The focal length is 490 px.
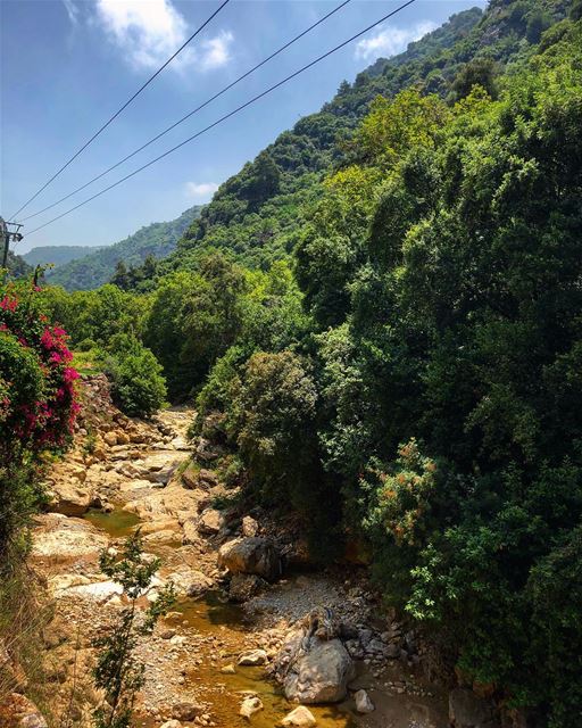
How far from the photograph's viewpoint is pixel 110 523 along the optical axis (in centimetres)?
1744

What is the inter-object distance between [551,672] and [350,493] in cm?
554

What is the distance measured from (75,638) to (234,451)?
40.9 feet

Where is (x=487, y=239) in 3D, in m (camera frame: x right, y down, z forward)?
(5.05, -3.20, 12.63)

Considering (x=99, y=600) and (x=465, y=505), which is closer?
(x=465, y=505)

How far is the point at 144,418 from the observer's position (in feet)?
105

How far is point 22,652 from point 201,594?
22.0ft

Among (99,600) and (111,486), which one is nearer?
(99,600)

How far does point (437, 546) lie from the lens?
8.70m

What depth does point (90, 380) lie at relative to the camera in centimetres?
2906

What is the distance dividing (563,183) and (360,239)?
9064mm

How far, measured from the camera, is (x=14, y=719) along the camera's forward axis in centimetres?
580

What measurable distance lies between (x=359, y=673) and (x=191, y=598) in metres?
5.16

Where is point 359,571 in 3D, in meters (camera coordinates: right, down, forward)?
(1.92, 5.80, 13.71)

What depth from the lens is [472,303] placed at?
1285 cm

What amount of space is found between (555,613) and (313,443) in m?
8.22

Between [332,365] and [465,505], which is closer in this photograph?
[465,505]

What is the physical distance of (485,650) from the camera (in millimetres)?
7641

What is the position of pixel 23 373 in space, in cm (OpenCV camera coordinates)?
(-491, 18, 901)

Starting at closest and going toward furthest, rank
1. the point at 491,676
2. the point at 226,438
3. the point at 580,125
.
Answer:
the point at 491,676 < the point at 580,125 < the point at 226,438

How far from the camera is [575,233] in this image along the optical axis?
10617 mm

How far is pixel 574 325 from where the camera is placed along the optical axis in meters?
9.84

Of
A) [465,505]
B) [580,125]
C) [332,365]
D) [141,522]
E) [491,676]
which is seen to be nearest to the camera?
[491,676]
